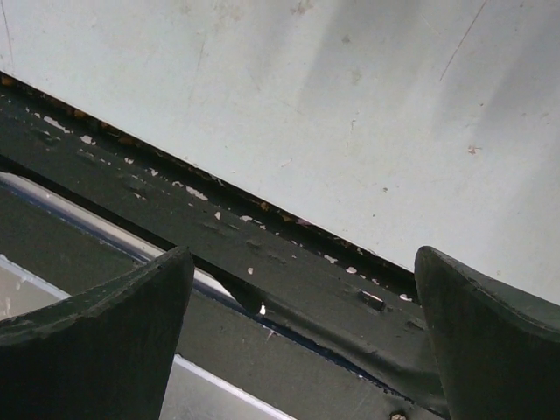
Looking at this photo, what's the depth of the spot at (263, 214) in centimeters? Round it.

22 cm

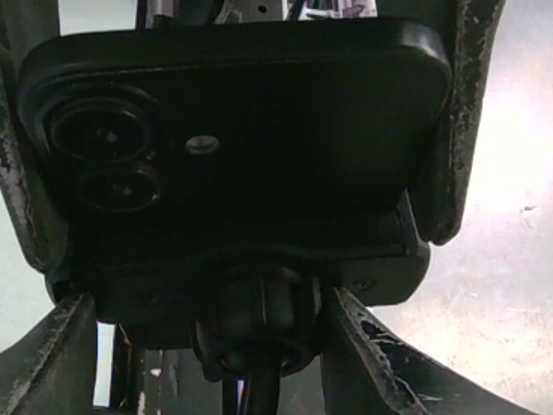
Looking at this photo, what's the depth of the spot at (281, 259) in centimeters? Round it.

13 cm

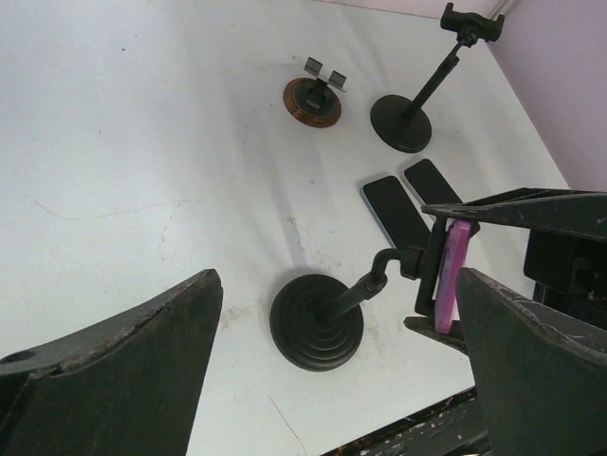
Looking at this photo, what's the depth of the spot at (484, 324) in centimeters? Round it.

11 cm

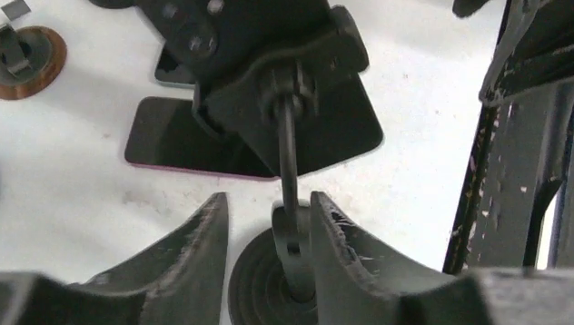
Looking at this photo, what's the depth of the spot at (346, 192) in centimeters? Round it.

33 cm

